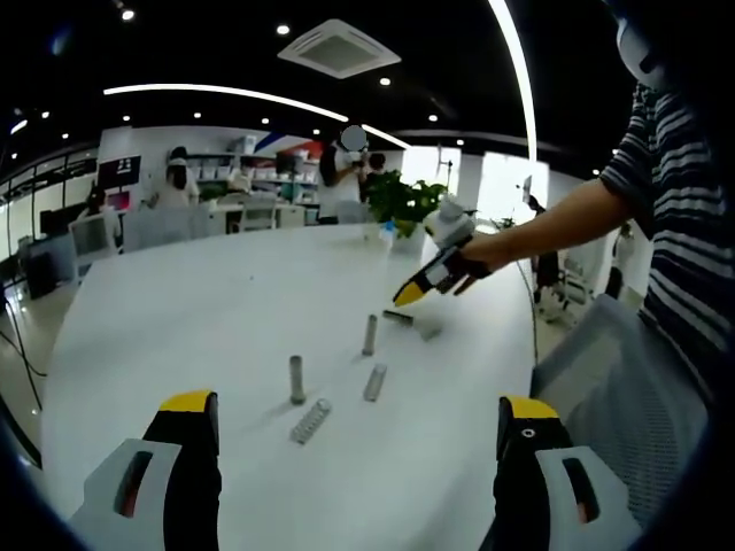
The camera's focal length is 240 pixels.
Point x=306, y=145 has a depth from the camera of 483.4 cm.
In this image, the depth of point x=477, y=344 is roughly 36.5 cm.
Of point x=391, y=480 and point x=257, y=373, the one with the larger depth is point x=257, y=373.
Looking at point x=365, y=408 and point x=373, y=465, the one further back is point x=365, y=408.
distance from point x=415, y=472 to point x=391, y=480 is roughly 2.3 cm
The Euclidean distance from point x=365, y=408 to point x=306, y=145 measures 583.9 cm.
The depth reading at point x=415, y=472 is 16.0 cm.
